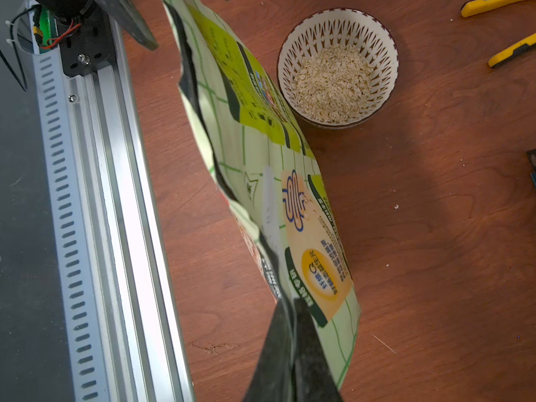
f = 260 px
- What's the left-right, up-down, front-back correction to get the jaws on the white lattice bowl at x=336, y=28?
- 0.043 m right, 0.092 m up and 0.240 m forward from the fingertips.
